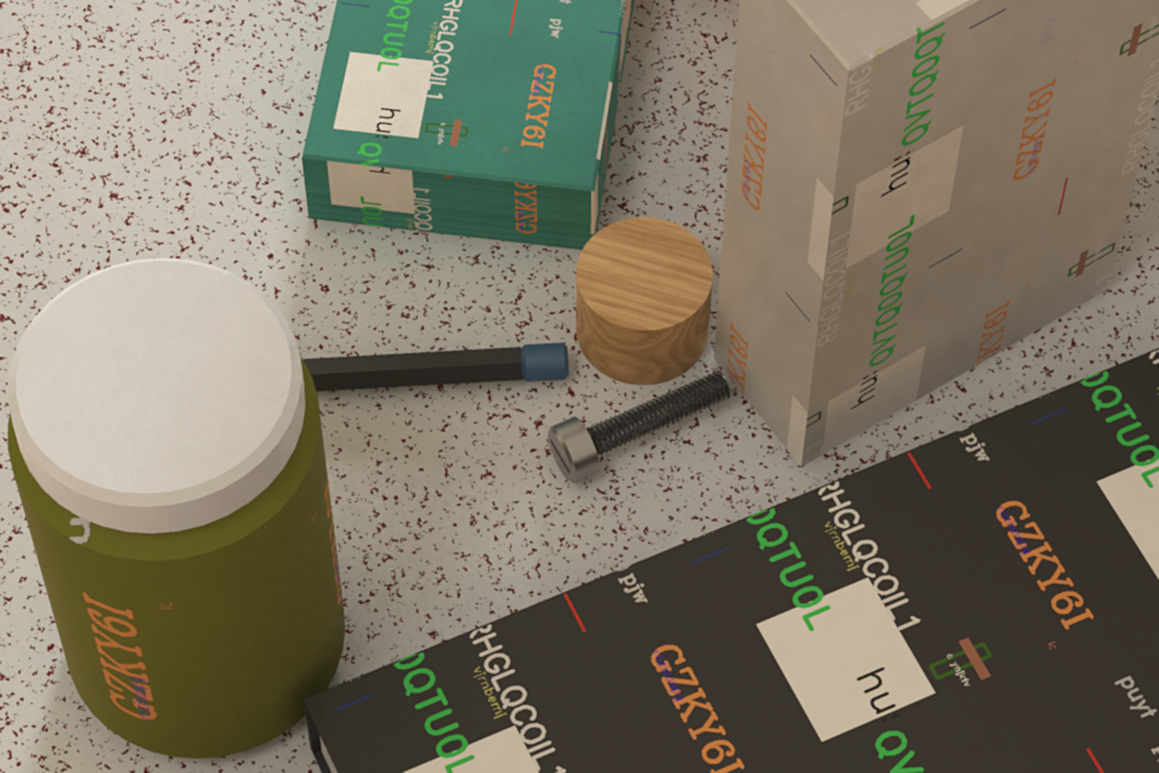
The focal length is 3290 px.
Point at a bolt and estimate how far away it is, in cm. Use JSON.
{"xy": [629, 424], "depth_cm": 81.1}
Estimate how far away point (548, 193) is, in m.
0.831
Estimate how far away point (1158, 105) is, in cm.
87.6
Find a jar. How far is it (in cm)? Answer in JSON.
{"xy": [178, 505], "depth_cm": 67.4}
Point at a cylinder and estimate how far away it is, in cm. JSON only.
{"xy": [643, 300], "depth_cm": 81.2}
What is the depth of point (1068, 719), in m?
0.751
